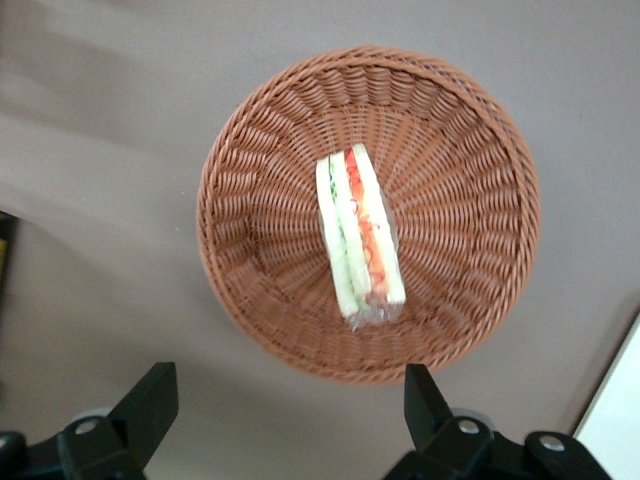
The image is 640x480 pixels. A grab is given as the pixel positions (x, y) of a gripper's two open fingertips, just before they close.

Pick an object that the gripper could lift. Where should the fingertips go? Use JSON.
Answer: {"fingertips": [[319, 297], [419, 240]]}

